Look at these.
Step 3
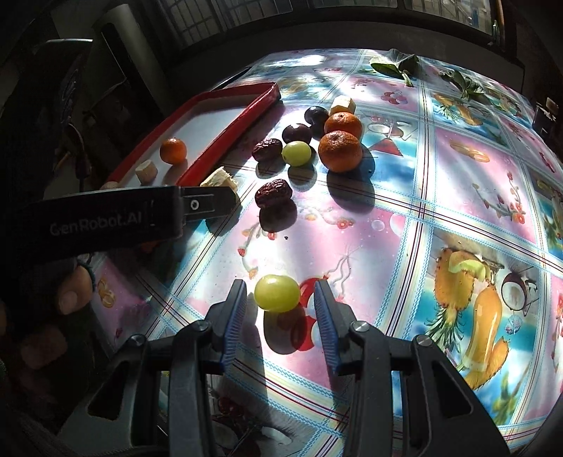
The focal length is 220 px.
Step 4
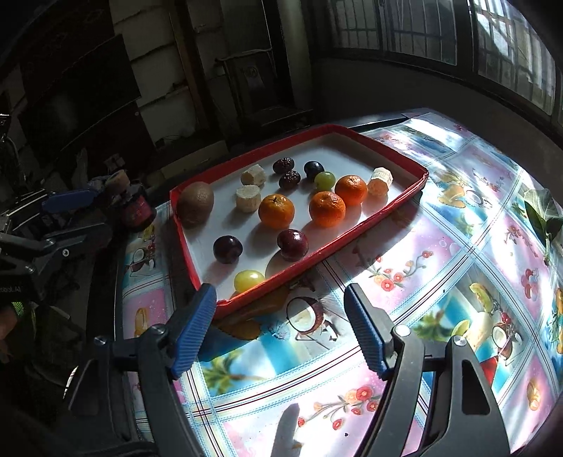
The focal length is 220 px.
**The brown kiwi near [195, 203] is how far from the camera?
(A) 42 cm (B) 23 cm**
(B) 23 cm

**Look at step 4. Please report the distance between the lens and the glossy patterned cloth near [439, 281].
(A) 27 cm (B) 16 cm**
(B) 16 cm

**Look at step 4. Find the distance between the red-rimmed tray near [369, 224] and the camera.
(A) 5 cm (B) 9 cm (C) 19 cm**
(C) 19 cm

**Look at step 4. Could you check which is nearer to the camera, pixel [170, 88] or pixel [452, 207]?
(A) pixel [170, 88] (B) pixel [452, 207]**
(B) pixel [452, 207]

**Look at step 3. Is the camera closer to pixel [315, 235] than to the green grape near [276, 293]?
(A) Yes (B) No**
(B) No

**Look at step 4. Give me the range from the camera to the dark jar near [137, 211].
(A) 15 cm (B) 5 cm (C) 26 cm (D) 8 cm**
(C) 26 cm

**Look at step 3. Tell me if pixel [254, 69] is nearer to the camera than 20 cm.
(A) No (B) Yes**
(A) No

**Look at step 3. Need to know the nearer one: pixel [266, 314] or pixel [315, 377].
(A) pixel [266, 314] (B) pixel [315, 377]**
(B) pixel [315, 377]

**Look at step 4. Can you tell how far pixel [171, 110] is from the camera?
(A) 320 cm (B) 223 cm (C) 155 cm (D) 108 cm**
(C) 155 cm

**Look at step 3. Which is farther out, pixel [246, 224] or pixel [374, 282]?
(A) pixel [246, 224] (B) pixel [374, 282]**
(A) pixel [246, 224]

